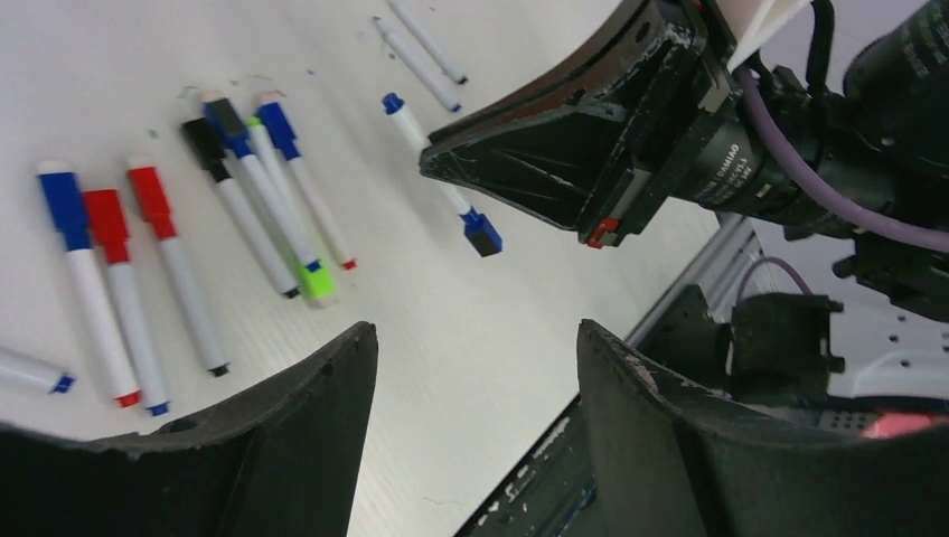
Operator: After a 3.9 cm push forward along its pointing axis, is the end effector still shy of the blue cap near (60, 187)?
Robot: Yes
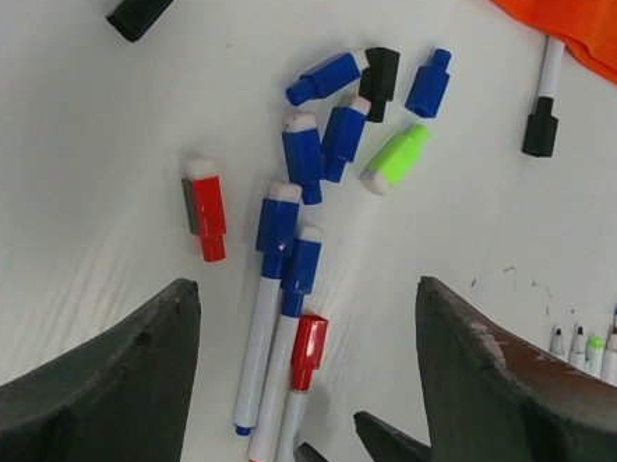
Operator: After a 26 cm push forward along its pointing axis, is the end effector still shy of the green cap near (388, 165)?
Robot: No
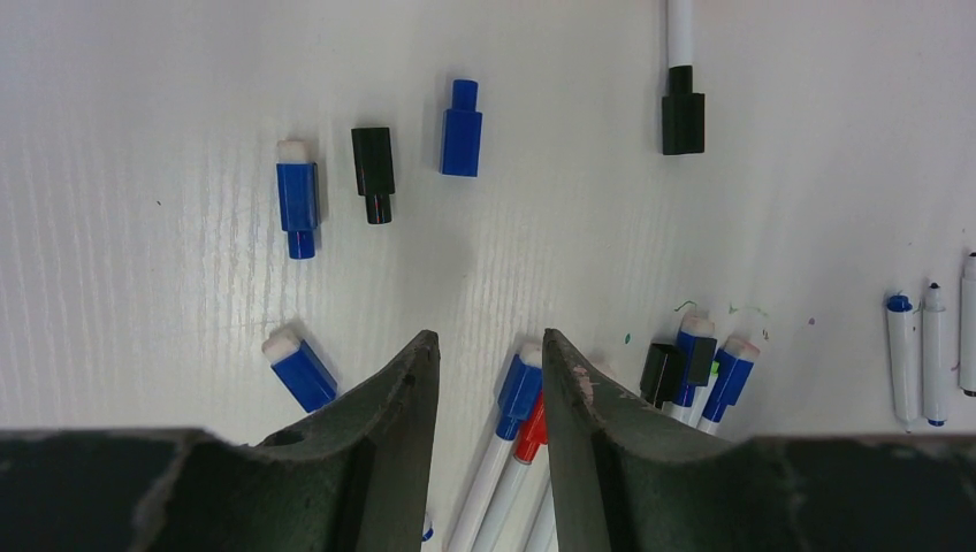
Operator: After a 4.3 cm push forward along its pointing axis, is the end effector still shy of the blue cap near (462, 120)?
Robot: Yes
